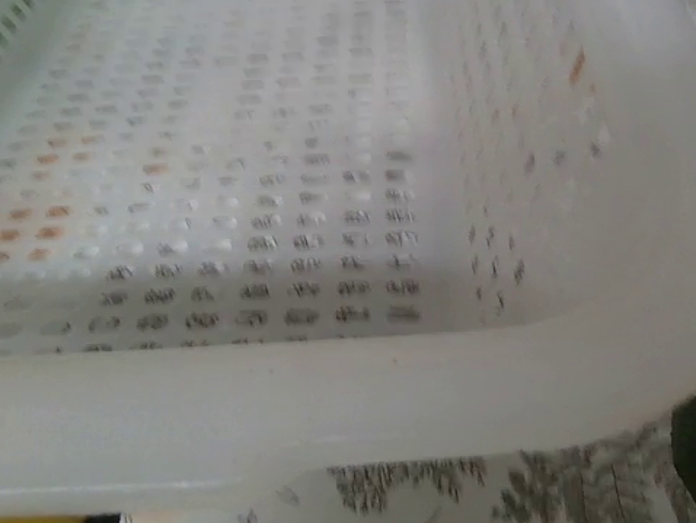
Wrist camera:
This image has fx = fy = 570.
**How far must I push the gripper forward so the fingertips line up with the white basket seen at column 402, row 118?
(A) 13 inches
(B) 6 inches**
(B)

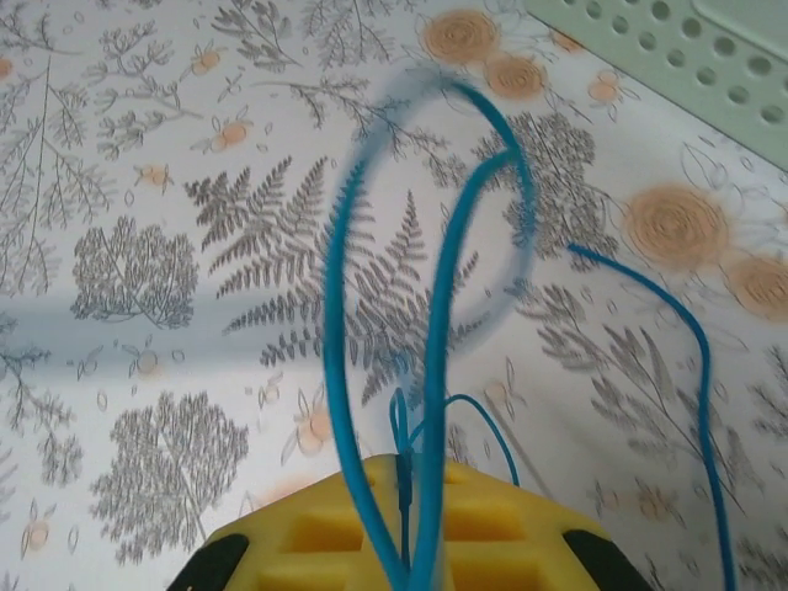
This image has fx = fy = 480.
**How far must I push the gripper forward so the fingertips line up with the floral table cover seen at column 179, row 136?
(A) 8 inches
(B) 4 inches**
(A)

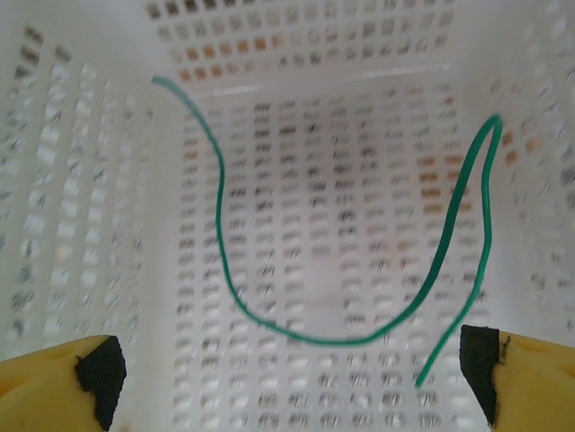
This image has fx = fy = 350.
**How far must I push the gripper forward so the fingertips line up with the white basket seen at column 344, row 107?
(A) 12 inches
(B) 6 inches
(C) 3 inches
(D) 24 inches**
(B)

